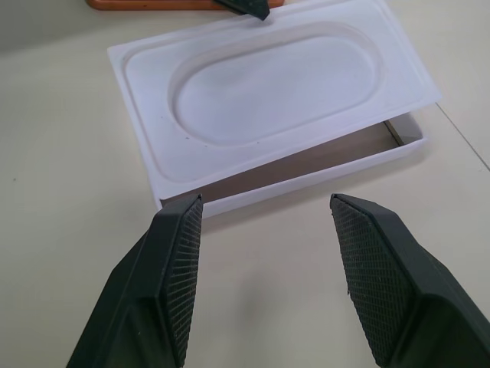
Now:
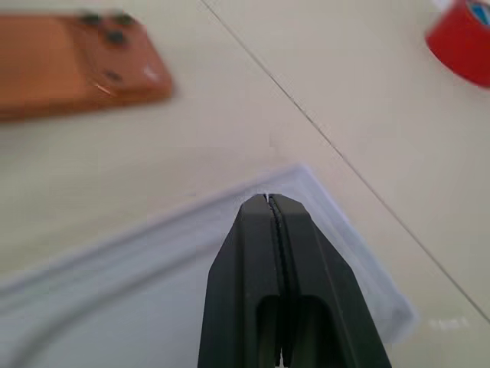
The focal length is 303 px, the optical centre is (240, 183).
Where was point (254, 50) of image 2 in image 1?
out of view
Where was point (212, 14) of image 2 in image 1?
out of view
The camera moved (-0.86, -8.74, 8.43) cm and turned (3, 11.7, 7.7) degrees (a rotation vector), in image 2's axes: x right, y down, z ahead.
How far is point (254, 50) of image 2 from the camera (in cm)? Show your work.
Match in image 1: out of view, so can't triangulate
Estimated depth ≈ 24.0 cm
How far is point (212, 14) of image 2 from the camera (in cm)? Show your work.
Match in image 1: out of view, so can't triangulate
Estimated depth ≈ 25.1 cm
